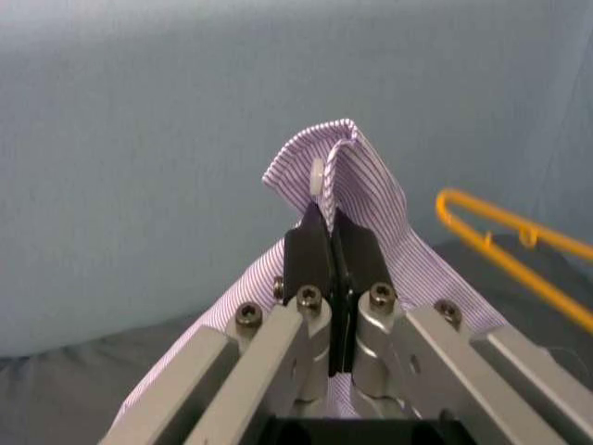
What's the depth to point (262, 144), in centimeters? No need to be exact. 45 cm.
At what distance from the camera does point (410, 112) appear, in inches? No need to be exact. 18 in.
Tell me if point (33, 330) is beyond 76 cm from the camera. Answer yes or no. No.
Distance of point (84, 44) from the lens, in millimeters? 367 mm.
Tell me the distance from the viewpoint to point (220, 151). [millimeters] 442 mm.
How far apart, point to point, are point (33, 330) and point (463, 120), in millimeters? 766 mm.
